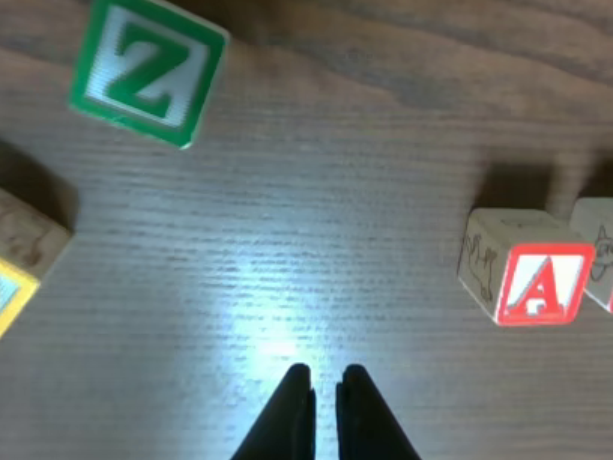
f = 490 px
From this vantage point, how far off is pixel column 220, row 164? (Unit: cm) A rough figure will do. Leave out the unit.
15
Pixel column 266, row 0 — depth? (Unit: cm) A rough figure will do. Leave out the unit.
14
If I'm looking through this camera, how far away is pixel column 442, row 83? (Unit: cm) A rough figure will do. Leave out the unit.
15
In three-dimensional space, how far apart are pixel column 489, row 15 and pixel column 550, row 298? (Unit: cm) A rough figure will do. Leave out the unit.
9
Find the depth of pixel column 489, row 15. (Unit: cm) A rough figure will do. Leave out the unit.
15
